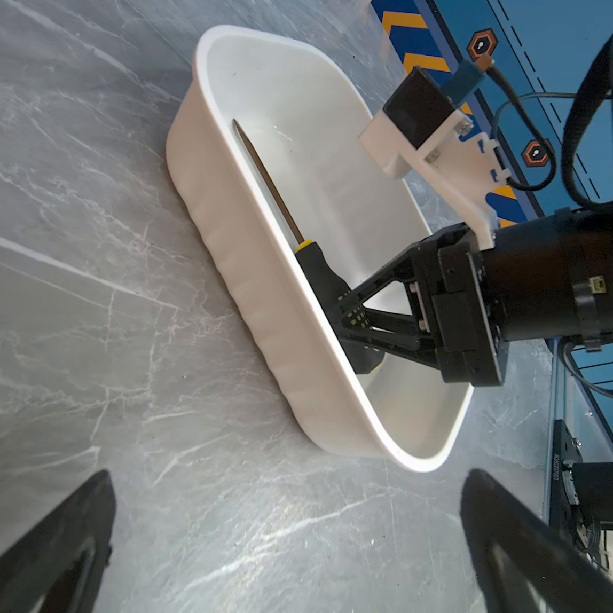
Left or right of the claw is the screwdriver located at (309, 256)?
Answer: It's right for the screwdriver located at (309, 256).
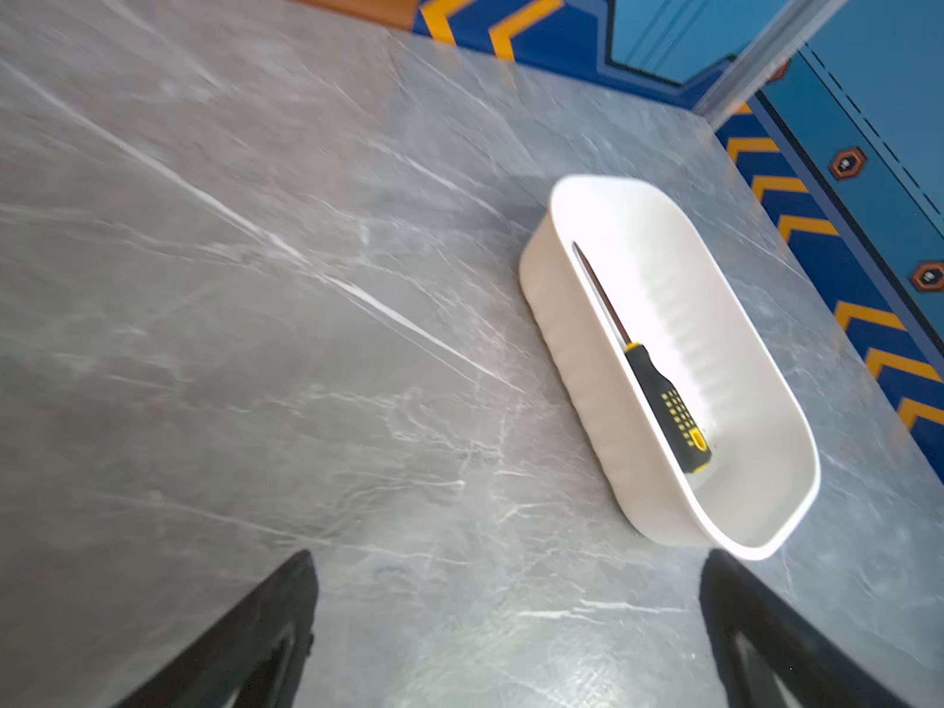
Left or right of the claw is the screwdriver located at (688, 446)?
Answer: It's right for the screwdriver located at (688, 446).
